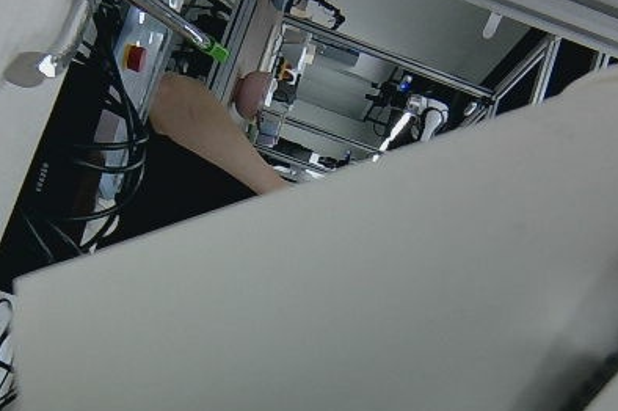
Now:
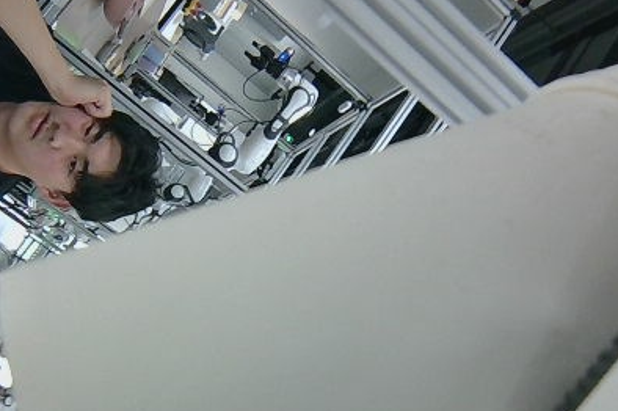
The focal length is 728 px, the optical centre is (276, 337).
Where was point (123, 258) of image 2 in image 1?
moved
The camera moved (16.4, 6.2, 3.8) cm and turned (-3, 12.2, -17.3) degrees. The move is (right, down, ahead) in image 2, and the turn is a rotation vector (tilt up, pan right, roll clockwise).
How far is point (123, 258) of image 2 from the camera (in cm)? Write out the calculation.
In image 1: it moved, so can't triangulate
Depth by eye ≈ 10.2 cm
